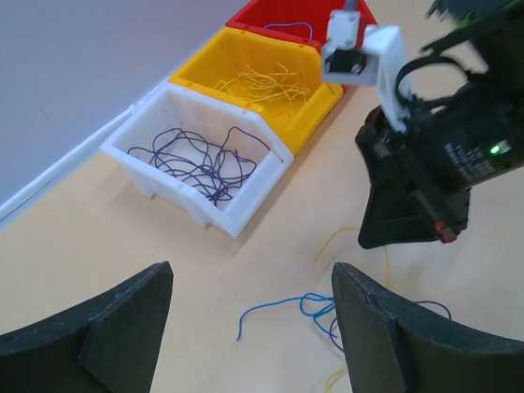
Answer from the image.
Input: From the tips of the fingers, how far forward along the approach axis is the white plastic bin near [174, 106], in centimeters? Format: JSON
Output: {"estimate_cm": 32.8}
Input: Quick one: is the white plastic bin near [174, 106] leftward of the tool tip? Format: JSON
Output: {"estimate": true}
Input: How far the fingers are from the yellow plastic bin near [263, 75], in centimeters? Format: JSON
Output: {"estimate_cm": 42.6}
